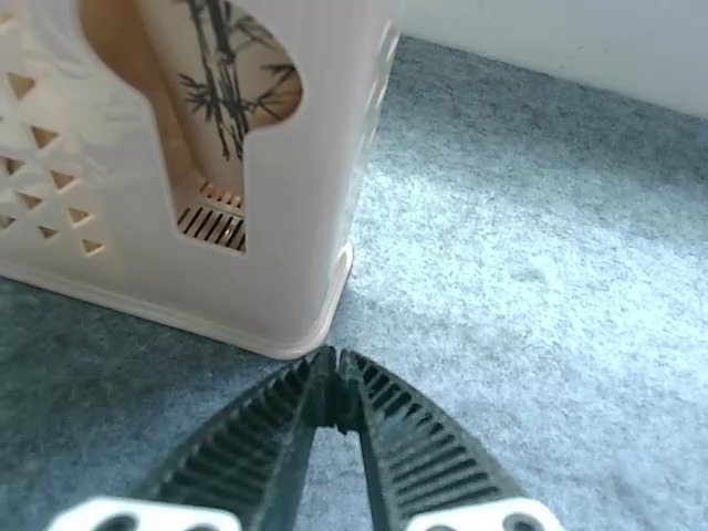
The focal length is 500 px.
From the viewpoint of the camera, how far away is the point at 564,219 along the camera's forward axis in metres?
0.274

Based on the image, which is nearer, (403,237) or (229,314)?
(229,314)

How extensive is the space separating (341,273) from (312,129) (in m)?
0.110

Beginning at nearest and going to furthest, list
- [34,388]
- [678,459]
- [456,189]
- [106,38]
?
[106,38]
[34,388]
[678,459]
[456,189]

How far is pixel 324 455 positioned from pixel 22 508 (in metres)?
0.091

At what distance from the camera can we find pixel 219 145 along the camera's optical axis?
128 mm

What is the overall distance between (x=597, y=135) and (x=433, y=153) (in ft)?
0.415

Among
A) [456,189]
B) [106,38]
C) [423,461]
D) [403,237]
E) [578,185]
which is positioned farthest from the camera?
[578,185]

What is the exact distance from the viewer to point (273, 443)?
0.300 feet

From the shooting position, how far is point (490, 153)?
0.988ft

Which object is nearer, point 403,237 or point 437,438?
point 437,438

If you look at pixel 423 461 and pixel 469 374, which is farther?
pixel 469 374

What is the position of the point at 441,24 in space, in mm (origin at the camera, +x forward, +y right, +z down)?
(374, 56, -180)

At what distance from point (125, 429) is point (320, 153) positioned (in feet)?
0.384

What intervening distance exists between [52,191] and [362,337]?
0.390 ft

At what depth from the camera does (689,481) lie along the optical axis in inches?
7.48

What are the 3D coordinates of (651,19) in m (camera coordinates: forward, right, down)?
(0.340, 0.194, -0.169)

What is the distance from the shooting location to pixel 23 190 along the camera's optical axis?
0.154 metres

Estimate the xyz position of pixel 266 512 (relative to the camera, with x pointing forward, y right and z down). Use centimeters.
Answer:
(7.6, -1.5, 3.7)

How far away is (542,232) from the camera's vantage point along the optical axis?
10.40 inches

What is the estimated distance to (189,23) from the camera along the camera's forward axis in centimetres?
10.0

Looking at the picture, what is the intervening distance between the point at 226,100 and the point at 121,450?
11.8cm

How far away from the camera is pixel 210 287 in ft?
0.555
